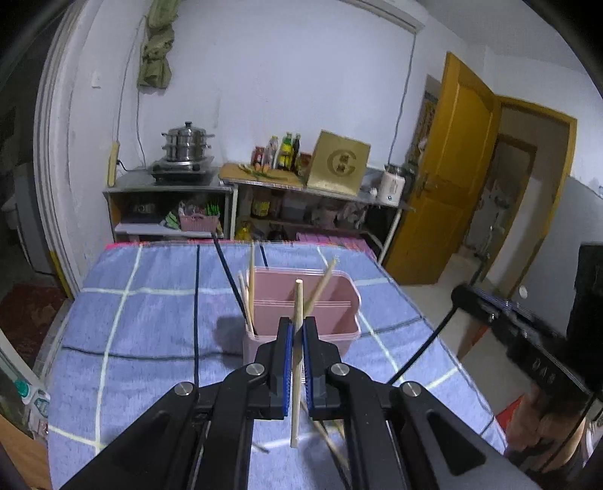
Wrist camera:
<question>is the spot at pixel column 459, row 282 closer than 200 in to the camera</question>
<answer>yes</answer>
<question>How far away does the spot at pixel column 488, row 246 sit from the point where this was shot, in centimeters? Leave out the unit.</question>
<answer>305.6</answer>
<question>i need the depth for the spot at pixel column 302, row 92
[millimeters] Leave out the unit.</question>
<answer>1221</answer>
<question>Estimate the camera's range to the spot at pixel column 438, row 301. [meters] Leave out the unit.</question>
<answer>1.833</answer>
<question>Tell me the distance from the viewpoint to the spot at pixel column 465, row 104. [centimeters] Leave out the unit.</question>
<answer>101.2</answer>
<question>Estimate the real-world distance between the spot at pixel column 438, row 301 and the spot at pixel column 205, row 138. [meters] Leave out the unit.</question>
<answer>2.220</answer>
